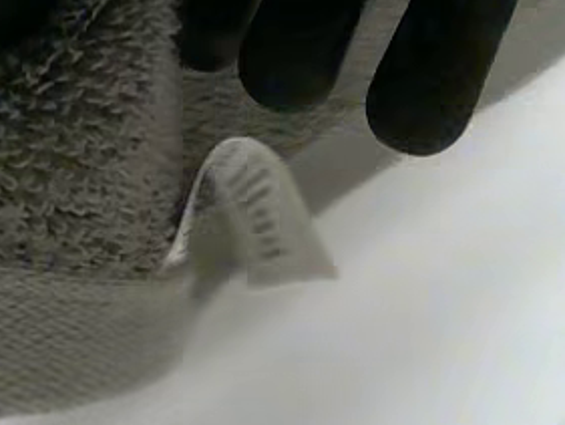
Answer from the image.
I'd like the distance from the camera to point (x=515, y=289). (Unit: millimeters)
232 mm
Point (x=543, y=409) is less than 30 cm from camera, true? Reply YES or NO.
YES
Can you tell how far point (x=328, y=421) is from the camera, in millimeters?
207 mm
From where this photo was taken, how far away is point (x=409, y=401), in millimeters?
217 mm
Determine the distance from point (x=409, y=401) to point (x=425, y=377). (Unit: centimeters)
0.8 cm
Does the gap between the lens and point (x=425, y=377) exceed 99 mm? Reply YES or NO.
YES
